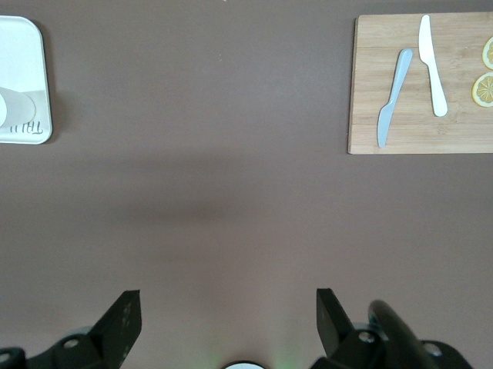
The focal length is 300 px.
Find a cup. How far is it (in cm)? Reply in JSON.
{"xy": [18, 109], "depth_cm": 55.2}
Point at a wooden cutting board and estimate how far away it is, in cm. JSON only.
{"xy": [461, 34], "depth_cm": 51.0}
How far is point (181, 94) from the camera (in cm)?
54.8
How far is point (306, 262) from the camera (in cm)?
62.0
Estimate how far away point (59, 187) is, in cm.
58.9
